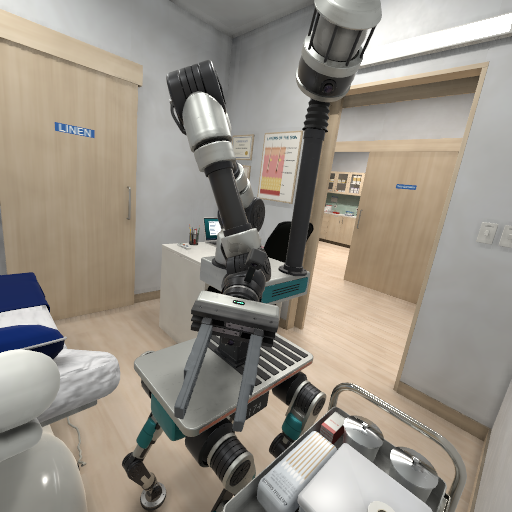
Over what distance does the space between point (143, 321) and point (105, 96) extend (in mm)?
1892

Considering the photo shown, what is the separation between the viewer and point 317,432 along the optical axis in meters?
0.662

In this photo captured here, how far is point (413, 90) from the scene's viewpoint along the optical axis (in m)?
1.900

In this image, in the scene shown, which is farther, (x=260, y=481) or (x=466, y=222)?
(x=466, y=222)

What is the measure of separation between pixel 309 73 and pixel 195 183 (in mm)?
2482

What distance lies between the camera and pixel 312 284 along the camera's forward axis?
4.151 m

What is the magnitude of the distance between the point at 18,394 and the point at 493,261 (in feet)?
6.658

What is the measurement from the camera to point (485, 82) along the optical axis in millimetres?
1516

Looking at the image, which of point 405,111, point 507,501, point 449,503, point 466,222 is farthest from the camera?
point 405,111

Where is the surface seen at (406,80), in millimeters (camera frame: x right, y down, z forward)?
(969, -1130, 1787)

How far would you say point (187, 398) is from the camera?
0.314 m

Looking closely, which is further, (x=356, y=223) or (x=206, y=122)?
(x=356, y=223)

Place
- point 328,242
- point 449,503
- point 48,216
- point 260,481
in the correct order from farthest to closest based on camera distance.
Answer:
1. point 328,242
2. point 48,216
3. point 449,503
4. point 260,481

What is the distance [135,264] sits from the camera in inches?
108.75

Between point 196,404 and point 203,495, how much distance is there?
0.755 m

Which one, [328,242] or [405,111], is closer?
[405,111]

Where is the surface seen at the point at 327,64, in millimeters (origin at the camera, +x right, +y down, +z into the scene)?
(163, -437, 633)

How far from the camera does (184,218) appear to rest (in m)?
3.015

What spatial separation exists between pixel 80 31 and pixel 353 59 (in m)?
2.324

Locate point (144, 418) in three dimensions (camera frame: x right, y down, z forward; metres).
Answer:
(-0.611, 0.890, 1.519)

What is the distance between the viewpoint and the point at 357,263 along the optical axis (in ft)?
14.349

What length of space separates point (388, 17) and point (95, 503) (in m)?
3.059

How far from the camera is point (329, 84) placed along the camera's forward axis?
0.666 meters
